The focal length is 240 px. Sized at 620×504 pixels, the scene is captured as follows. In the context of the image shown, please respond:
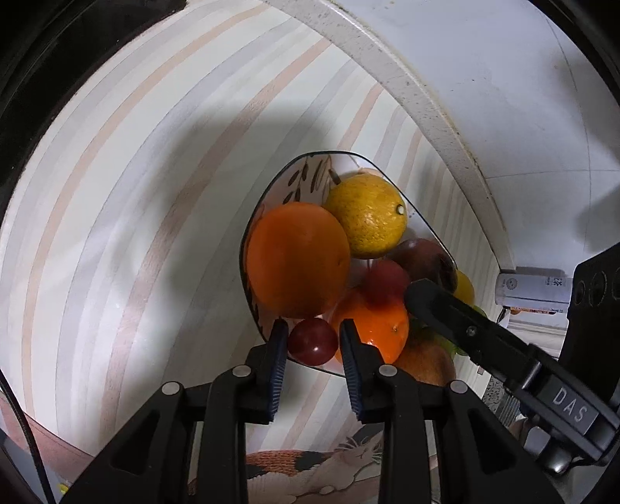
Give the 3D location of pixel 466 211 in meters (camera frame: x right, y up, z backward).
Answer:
(0.254, 0.085, -0.323)

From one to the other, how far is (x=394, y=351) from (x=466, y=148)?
11.06 inches

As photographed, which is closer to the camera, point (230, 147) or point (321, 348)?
point (321, 348)

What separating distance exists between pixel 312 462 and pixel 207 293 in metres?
0.216

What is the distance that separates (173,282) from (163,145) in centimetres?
9.0

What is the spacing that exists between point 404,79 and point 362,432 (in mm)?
410

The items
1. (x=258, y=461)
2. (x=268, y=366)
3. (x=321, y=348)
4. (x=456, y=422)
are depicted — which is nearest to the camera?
(x=456, y=422)

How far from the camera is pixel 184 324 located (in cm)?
13.4

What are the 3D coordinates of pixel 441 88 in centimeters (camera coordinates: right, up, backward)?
(14.9, 20.1, -18.7)

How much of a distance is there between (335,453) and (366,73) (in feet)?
1.430

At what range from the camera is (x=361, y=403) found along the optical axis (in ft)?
0.204

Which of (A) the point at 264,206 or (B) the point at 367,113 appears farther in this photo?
(B) the point at 367,113

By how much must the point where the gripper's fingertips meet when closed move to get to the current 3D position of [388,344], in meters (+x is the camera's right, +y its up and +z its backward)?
(0.052, -0.019, -0.016)

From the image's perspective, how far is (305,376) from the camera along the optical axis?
0.182 meters

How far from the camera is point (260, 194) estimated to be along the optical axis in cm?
15.7

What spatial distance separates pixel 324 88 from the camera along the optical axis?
0.178 meters

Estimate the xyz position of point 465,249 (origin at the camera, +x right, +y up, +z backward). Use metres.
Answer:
(0.247, 0.023, -0.323)

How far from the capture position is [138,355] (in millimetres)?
116

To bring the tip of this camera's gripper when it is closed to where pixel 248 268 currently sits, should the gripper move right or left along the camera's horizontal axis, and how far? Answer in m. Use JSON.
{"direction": "left", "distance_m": 0.031}

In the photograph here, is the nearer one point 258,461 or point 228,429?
point 228,429

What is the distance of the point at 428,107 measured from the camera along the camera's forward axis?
8.37 inches

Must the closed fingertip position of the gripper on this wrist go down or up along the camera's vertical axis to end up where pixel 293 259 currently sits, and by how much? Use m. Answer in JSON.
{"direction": "up", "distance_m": 0.036}

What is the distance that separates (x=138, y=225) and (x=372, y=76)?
0.278 m

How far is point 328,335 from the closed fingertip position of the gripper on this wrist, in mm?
21

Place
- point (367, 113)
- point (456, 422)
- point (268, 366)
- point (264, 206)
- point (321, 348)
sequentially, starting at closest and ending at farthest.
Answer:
point (456, 422) < point (268, 366) < point (321, 348) < point (264, 206) < point (367, 113)

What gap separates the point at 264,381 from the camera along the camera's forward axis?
0.071 m

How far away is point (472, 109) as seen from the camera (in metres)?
0.188
